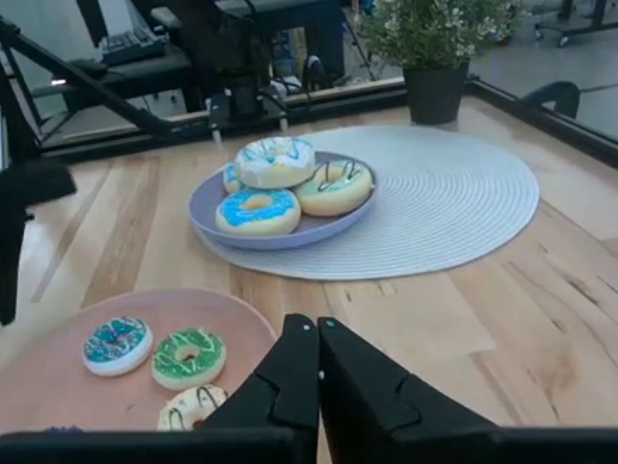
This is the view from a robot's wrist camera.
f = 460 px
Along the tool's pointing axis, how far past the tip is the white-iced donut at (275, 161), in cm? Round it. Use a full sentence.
The forward distance from the fingertips along the approach axis to the white-iced donut at (275, 161) is 34 cm.
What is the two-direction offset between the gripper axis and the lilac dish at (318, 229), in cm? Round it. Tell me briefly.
Move the gripper 3 cm right and 6 cm down.
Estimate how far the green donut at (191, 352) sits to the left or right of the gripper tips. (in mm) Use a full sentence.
To be in line with the green donut at (191, 352), the fingertips should slide 64 mm left.
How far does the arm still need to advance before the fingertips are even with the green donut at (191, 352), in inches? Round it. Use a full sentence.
The axial distance from the jaws to the green donut at (191, 352) is 6 in.
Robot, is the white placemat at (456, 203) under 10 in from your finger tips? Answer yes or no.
No
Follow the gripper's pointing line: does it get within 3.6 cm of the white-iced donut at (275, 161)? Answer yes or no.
Yes
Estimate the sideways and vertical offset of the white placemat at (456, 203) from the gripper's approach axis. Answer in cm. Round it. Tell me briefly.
Go 17 cm right and 5 cm down.
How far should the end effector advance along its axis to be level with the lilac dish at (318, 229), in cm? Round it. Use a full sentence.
Moving straight along its axis, the tool tip reaches the level of the lilac dish at (318, 229) after 29 cm.
